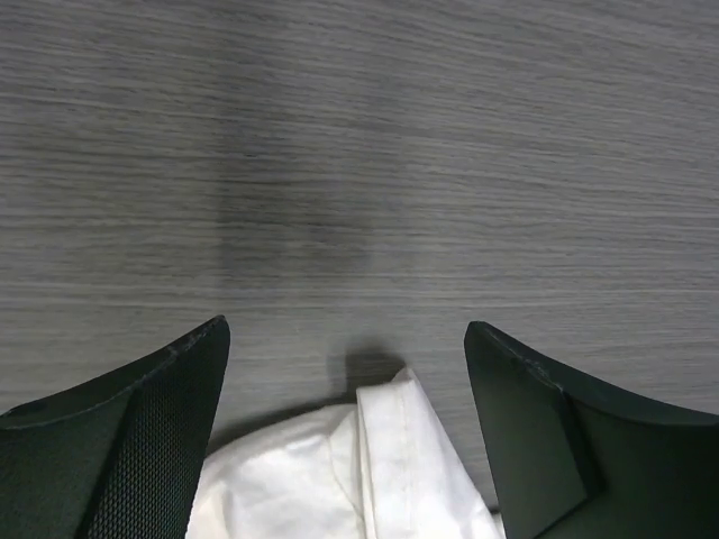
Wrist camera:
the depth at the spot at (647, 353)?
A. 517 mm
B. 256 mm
B. 256 mm

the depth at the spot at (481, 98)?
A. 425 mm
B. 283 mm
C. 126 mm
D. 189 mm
D. 189 mm

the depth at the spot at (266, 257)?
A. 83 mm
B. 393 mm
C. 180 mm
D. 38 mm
C. 180 mm

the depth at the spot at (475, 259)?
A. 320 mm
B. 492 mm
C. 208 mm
C. 208 mm

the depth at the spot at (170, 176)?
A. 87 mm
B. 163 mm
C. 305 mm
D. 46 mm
B. 163 mm

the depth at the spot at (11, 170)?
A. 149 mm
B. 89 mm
A. 149 mm

